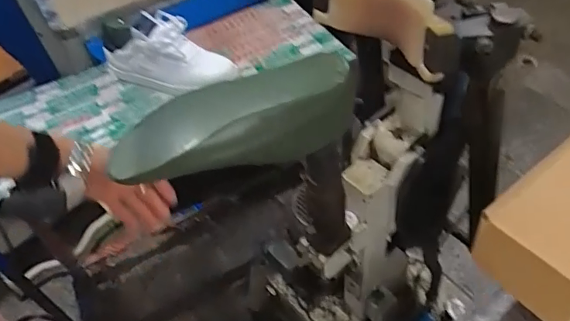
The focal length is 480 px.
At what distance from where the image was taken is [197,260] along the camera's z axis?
5.213ft

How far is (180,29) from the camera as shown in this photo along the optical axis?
39.69 inches

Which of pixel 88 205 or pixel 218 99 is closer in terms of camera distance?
pixel 218 99

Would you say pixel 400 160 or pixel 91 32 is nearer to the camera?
pixel 400 160

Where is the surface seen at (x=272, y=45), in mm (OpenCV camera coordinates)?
(-30, -274, 1139)

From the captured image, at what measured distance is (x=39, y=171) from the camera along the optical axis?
56.5 centimetres

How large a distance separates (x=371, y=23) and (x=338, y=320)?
77.8cm

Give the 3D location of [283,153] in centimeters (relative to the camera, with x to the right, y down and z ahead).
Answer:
(-0.1, -0.9, 56.2)

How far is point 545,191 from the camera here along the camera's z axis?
53.6cm

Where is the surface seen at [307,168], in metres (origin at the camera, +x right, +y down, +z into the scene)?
(0.032, 0.011, 0.659)

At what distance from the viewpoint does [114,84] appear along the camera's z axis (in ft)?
3.445

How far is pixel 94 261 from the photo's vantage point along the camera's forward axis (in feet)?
4.934

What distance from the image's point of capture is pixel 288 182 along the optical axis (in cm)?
157.6

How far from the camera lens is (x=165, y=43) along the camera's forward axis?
958mm

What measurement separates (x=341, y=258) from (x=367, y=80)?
0.399 m

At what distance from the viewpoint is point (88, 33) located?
3.665 feet

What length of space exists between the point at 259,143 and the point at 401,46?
0.672ft

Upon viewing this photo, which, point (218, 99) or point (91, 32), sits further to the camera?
point (91, 32)

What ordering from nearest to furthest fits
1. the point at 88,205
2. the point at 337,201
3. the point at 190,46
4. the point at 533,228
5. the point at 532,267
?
the point at 532,267 → the point at 533,228 → the point at 337,201 → the point at 190,46 → the point at 88,205

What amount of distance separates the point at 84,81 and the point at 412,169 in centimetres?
74.4

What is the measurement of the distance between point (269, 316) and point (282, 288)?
0.238 meters

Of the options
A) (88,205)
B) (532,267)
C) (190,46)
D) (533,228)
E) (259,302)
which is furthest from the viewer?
(88,205)

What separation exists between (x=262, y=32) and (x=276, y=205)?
0.713 meters
